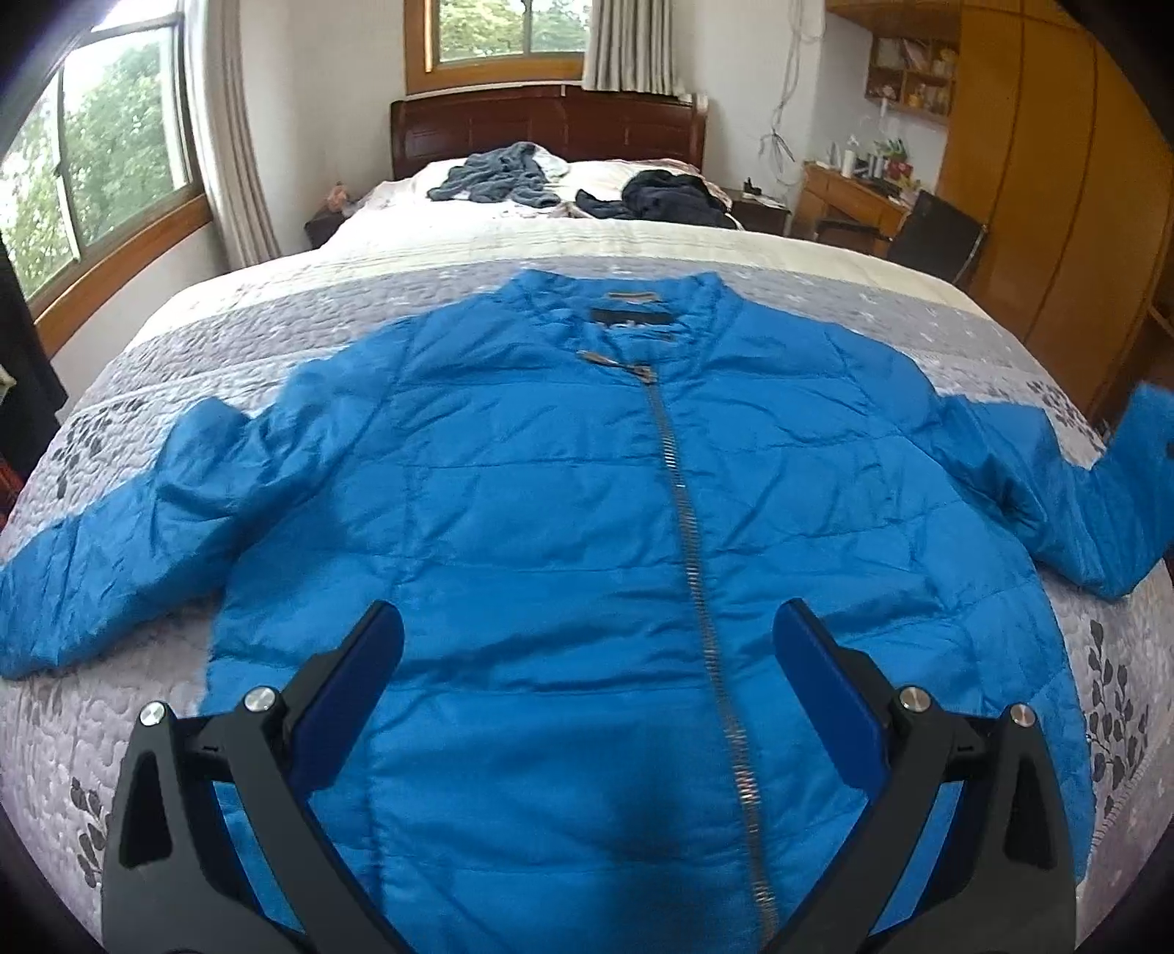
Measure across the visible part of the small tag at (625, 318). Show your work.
Real size: about 6.5 cm
Endpoints: (590, 317), (673, 320)
Apparent size = sqrt((673 - 590)^2 + (320 - 317)^2) = 83 px
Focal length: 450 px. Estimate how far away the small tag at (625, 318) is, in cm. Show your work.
Distance = focal length * real size / apparent size = 450 * 6.5 / 83 = 35.2 cm
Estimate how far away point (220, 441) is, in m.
0.210
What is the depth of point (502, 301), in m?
0.333
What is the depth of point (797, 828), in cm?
11.2
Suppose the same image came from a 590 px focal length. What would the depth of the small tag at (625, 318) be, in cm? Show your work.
Distance = focal length * real size / apparent size = 590 * 6.5 / 83 = 46.2 cm
